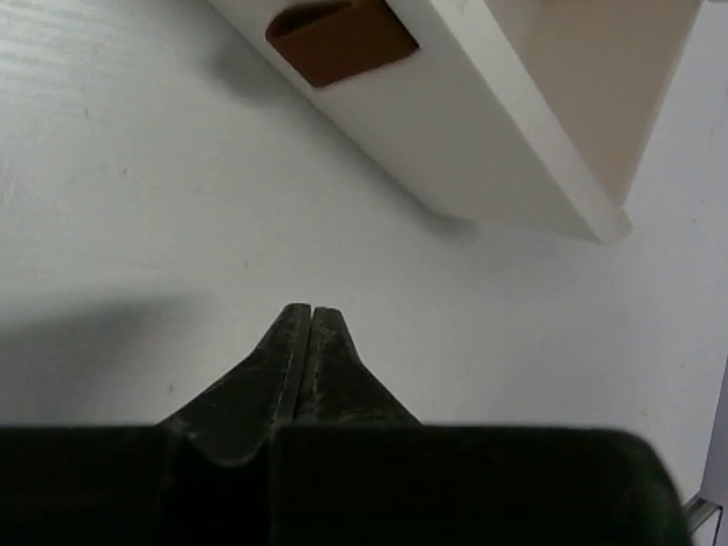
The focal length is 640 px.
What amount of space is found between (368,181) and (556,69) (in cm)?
9.7

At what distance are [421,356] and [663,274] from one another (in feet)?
0.97

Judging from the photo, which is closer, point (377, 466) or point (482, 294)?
point (377, 466)

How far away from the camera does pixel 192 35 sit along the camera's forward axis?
0.584 ft

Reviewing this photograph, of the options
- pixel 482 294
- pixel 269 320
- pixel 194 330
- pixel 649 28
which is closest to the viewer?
pixel 194 330

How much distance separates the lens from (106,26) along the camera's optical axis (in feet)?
0.53

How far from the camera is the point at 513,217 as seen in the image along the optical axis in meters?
0.24

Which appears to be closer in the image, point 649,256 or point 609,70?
point 609,70

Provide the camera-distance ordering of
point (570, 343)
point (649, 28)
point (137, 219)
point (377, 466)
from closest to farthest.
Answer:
point (377, 466) → point (137, 219) → point (649, 28) → point (570, 343)

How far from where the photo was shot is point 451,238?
0.947 ft

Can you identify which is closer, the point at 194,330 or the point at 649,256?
the point at 194,330

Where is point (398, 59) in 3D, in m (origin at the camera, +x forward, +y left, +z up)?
(0.157, -0.008, 0.053)

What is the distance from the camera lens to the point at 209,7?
0.18 m

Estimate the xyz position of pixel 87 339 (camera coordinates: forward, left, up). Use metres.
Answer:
(0.174, 0.077, -0.019)

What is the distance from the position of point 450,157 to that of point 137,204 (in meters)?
0.10

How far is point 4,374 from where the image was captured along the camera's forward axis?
0.16 meters

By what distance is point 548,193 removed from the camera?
20.6cm

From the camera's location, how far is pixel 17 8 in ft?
0.47

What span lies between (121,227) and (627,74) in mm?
194

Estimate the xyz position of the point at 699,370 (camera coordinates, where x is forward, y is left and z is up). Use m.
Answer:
(0.624, -0.320, -0.093)

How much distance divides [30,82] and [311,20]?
0.07 metres

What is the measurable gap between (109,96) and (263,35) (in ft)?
0.15

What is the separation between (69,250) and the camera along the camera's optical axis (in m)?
0.17
